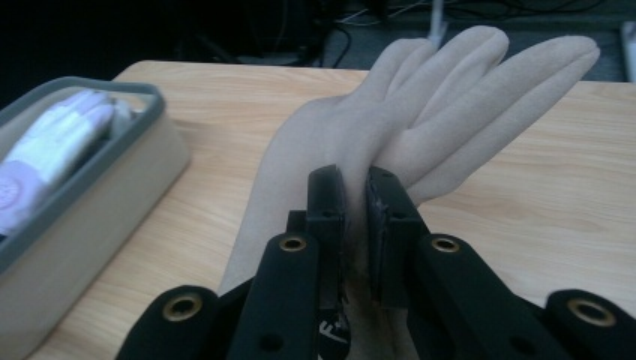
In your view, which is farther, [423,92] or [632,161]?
[632,161]

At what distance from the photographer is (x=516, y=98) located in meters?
0.120

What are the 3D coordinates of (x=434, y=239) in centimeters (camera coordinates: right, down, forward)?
(2.6, 1.3, 7.1)

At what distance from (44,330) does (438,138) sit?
0.334 meters

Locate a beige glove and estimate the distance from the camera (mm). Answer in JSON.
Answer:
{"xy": [419, 119], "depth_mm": 132}

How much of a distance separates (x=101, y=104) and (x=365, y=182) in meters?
0.339

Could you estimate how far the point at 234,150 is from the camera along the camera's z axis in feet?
1.246

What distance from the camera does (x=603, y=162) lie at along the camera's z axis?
0.280m

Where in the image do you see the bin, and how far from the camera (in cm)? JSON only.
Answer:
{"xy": [96, 203], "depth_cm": 27.8}

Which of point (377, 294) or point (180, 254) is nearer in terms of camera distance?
point (377, 294)

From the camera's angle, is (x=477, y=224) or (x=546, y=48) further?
(x=477, y=224)

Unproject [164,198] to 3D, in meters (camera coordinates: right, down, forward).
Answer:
(-0.165, 0.021, 0.350)

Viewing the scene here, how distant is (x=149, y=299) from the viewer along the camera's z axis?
0.275 meters

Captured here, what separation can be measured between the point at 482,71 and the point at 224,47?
4.951 feet

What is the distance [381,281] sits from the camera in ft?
0.254

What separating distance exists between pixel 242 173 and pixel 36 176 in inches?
6.98

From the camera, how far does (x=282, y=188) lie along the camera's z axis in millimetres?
129

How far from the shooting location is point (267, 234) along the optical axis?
11.5 centimetres

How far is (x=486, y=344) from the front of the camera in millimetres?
45
